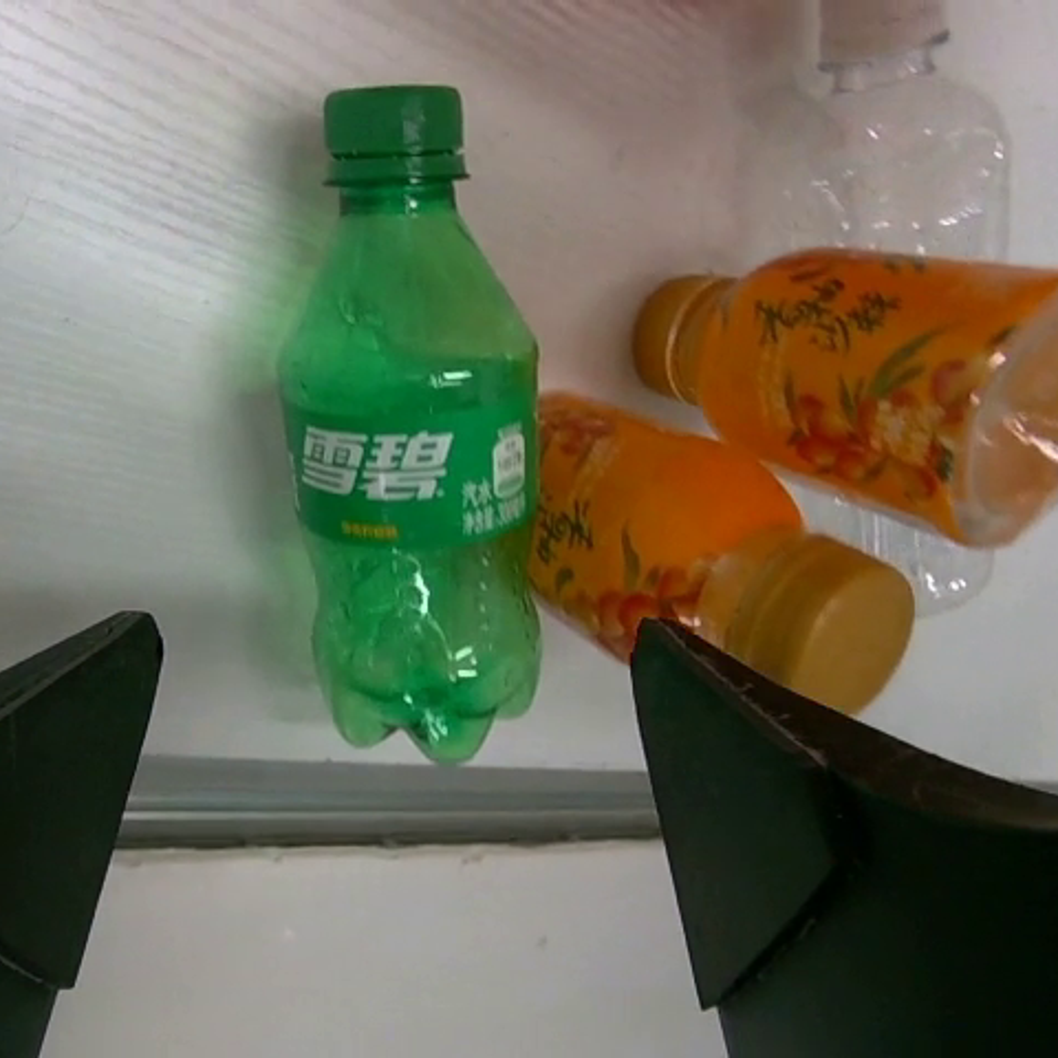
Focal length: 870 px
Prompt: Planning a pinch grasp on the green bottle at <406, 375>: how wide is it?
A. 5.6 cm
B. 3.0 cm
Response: A.

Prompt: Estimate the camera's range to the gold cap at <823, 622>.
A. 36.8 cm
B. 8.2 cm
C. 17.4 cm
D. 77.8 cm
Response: C.

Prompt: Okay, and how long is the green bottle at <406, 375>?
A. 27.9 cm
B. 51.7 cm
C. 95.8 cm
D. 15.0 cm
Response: D.

